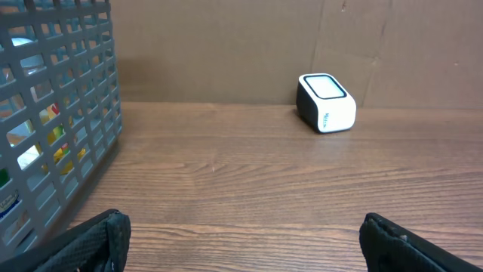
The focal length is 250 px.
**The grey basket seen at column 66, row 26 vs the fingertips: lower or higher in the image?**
In the image, the grey basket seen at column 66, row 26 appears higher than the fingertips.

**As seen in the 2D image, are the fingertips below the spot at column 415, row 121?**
Yes.

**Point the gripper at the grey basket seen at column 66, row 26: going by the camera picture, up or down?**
In the picture, up.

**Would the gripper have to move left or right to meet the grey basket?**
The grey basket? left.

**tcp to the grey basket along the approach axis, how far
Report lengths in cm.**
19.2 cm in the pointing direction.

